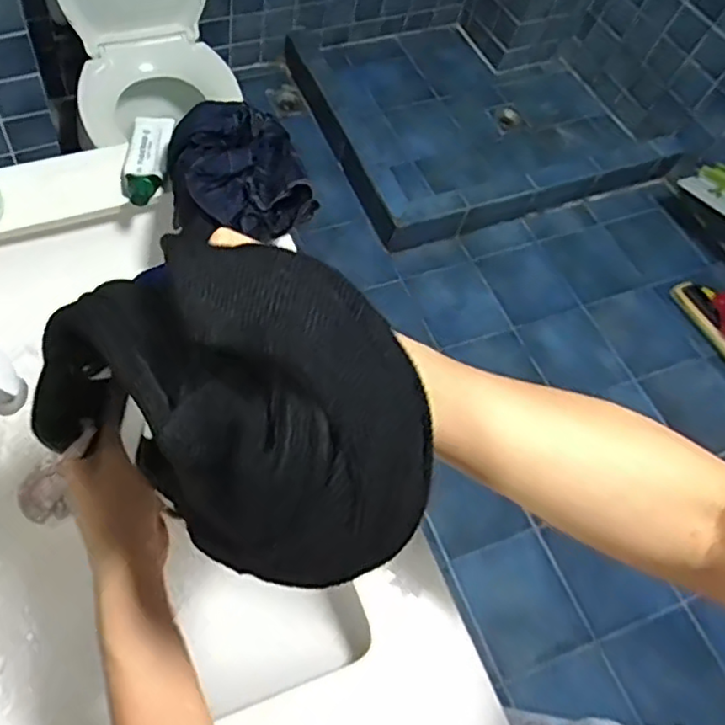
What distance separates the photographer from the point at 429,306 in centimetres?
163.9

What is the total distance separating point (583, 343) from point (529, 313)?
13.1 cm

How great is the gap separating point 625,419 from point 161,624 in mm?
282

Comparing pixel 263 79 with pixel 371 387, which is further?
pixel 263 79

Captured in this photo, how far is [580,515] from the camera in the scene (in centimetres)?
39.4

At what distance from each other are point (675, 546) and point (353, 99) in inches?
64.66

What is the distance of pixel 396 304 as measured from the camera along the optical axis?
1.64 meters

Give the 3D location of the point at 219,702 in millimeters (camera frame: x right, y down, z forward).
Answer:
(-111, 241, 525)

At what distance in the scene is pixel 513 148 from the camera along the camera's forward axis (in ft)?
6.37

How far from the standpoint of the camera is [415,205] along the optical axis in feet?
5.40

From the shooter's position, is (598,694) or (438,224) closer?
(598,694)

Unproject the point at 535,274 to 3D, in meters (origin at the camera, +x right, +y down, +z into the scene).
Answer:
(0.421, -0.241, 1.732)

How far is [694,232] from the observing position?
190.6 centimetres

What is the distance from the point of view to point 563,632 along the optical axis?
1423mm

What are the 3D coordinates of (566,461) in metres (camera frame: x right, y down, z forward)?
(0.101, 0.045, 0.383)

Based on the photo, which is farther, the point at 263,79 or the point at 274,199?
the point at 263,79

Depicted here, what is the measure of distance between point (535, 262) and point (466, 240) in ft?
0.58

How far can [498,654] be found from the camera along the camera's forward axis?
4.509 feet

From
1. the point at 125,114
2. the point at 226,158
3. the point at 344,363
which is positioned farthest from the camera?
the point at 125,114

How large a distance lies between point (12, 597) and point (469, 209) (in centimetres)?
136.0

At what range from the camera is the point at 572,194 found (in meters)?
1.93

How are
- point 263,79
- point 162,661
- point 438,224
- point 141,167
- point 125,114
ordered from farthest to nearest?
point 263,79 > point 438,224 > point 125,114 > point 141,167 > point 162,661

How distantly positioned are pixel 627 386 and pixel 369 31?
4.078 feet
